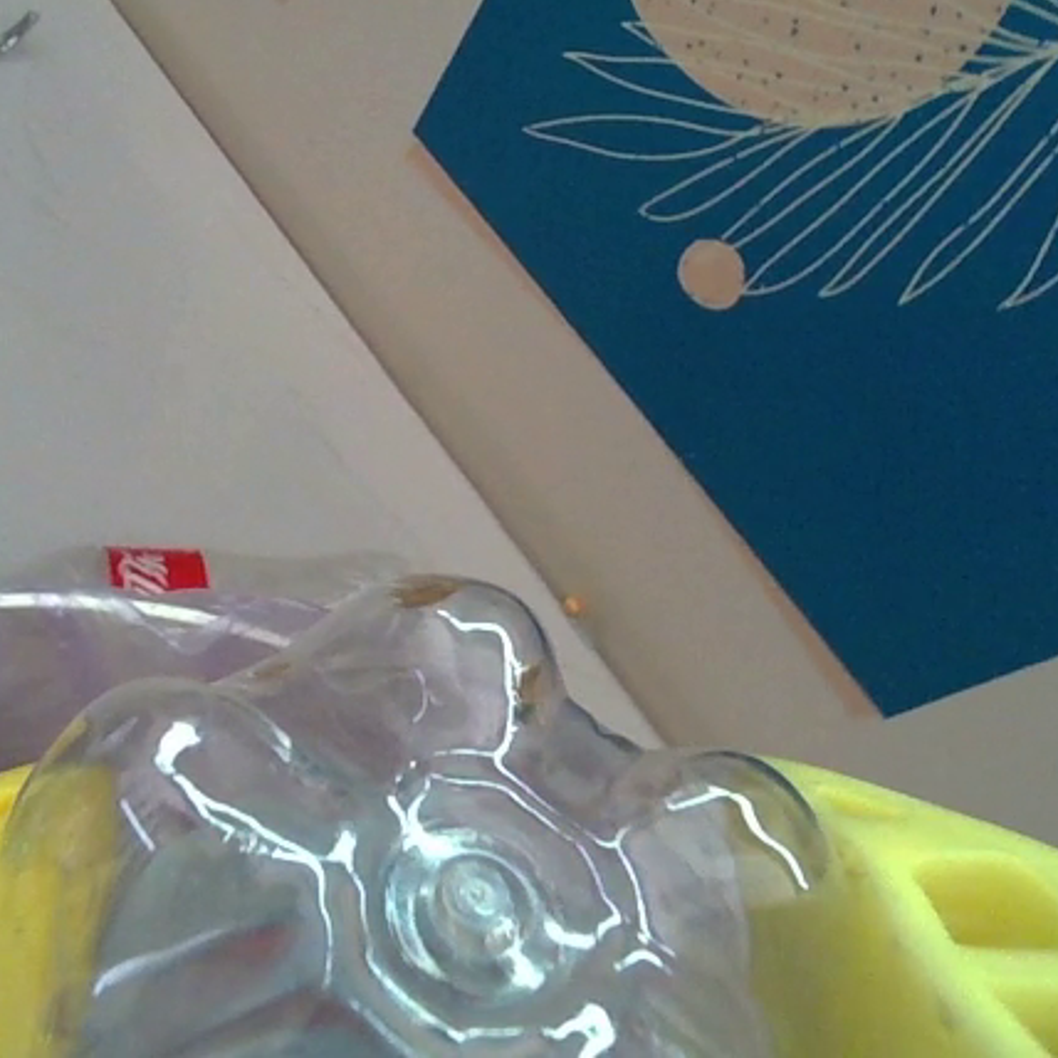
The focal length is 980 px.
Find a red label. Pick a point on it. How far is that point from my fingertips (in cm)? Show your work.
Where the fingertips would meet: pixel (416, 812), depth ≈ 9.4 cm
Red label: pixel (152, 572), depth ≈ 44.8 cm
Forward = object depth - fingertip depth = 44.8 - 9.4 = 35.4 cm
Right of the fingertips ≈ -11.7 cm
Down from the fingertips ≈ 1.6 cm
Total distance = √(forward² + right² + down²) = √(35.4² + (-11.7)² + 1.6²) = 37.3 cm
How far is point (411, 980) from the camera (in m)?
0.071
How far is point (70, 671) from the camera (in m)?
0.195
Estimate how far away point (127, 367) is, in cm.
56.7
